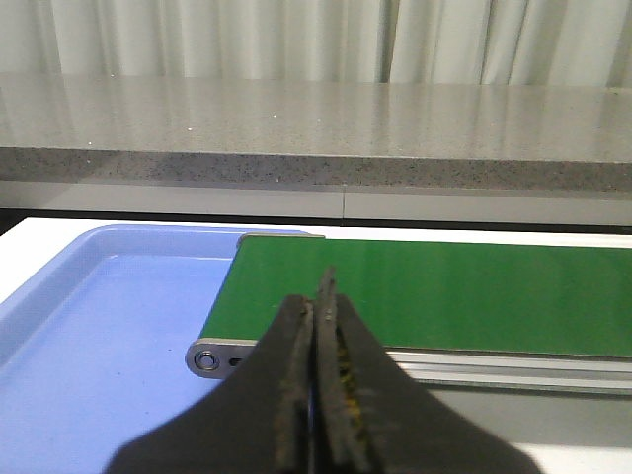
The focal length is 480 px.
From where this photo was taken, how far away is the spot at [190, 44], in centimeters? 114.4 cm.
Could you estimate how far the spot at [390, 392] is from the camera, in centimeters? 7.4 cm.
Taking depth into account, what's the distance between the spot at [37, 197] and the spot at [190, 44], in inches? 25.3 in.
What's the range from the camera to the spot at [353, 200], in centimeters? 62.4 cm.
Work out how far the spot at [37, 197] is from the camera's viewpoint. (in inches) 24.8 in.
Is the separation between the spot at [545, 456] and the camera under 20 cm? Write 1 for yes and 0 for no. 0
